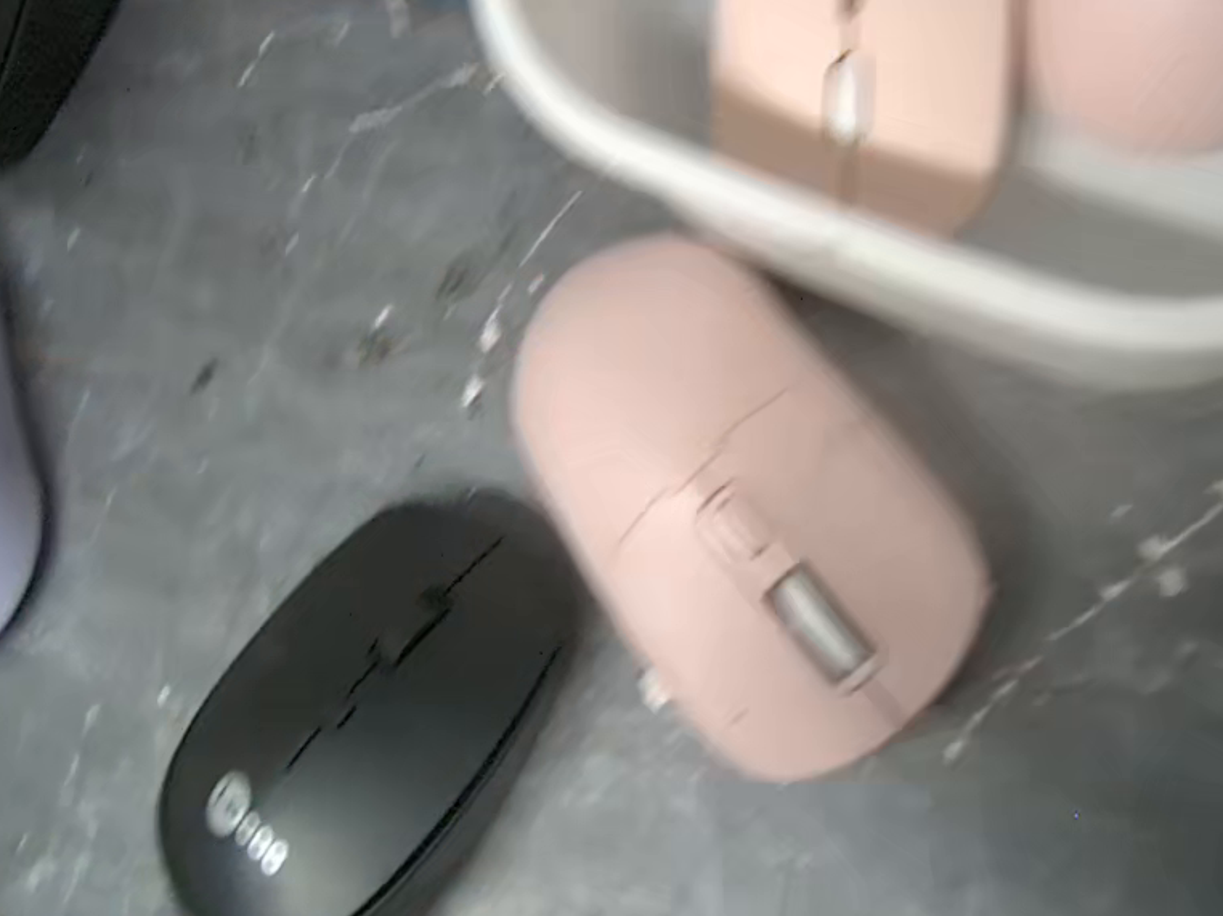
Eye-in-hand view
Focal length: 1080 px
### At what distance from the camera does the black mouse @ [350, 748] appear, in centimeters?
approx. 20.2 centimeters

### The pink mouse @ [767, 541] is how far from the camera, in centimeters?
approx. 17.9 centimeters

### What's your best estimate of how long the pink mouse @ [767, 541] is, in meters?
approx. 0.100 meters

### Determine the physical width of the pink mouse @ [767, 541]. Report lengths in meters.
approx. 0.055 meters

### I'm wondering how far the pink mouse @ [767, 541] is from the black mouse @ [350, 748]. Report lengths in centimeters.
approx. 8.8 centimeters

